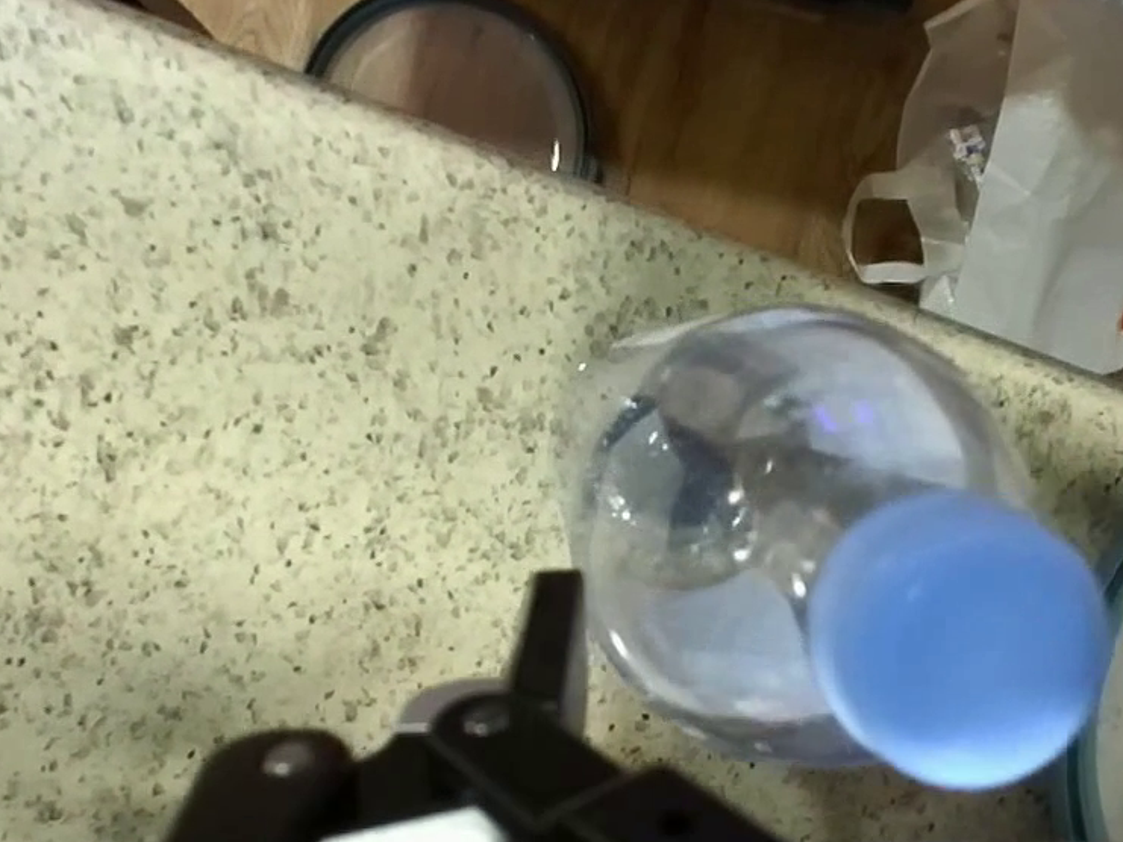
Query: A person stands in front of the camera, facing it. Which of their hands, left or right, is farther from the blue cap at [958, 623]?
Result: Right
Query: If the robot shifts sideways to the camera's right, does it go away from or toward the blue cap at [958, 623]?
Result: Toward
